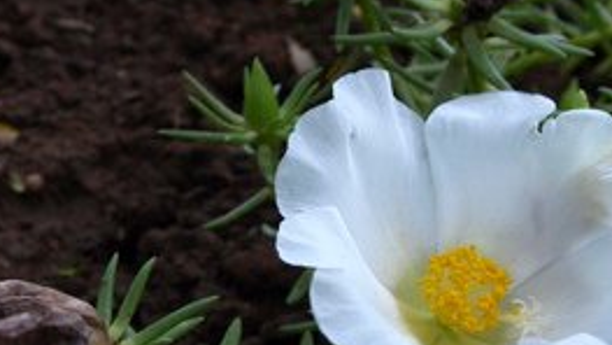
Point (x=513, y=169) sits 26.8 cm from the camera.
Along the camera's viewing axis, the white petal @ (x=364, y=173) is 26.7 cm out.
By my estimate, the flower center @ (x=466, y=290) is 26.8 cm from the camera.
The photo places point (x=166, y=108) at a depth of 38.9 cm.
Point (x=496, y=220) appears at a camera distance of 27.2 cm.
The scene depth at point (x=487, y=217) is 27.2 cm.
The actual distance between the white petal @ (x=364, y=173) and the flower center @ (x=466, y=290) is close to 1.8 cm.
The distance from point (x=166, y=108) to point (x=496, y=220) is 12.5 cm.
